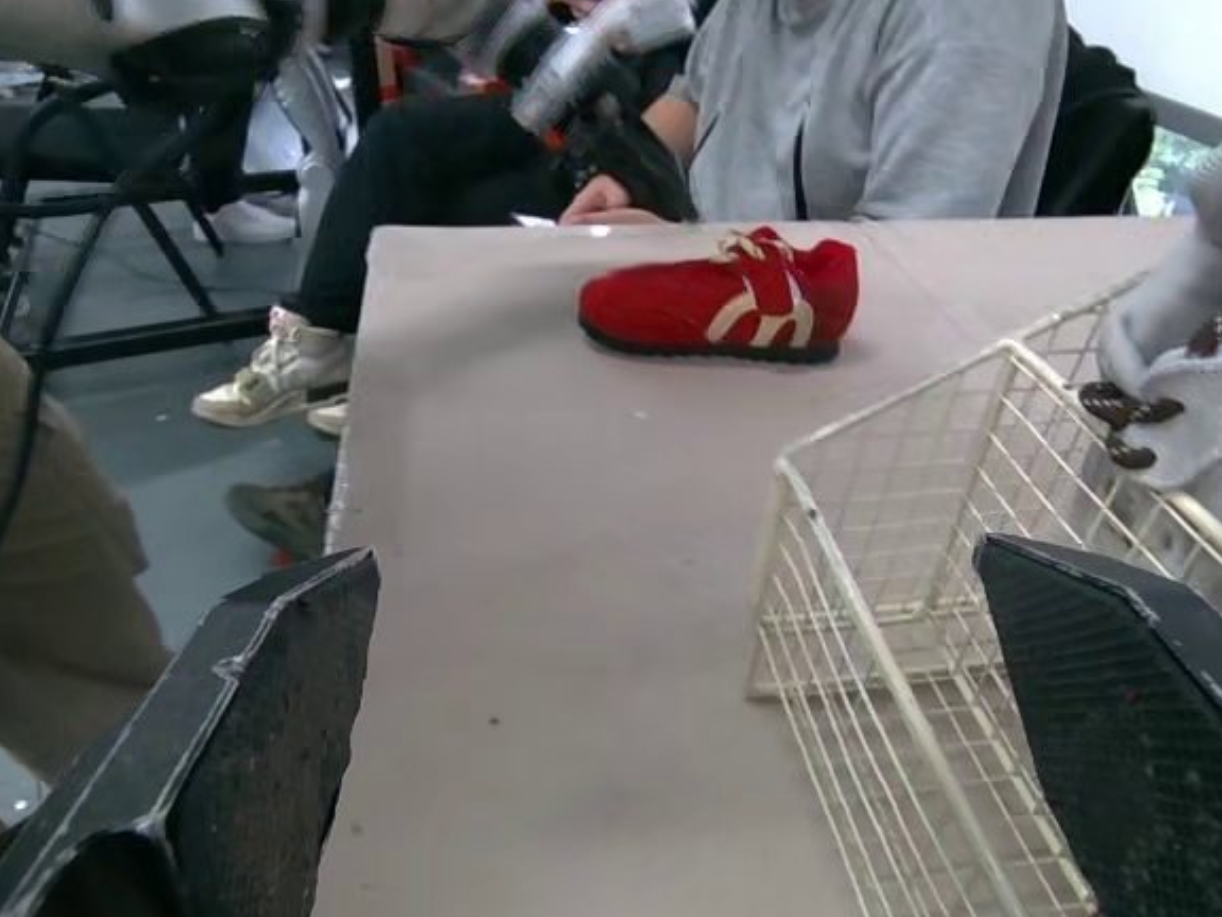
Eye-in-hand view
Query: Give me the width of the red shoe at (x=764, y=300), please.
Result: To grasp the red shoe at (x=764, y=300), the gripper must open about 0.065 metres.
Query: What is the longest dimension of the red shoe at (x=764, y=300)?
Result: The object referred to as the red shoe at (x=764, y=300) is roughly 0.156 metres long.
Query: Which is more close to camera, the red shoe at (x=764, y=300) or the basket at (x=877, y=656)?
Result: Between the red shoe at (x=764, y=300) and the basket at (x=877, y=656), the one that comes first in depth is the basket.
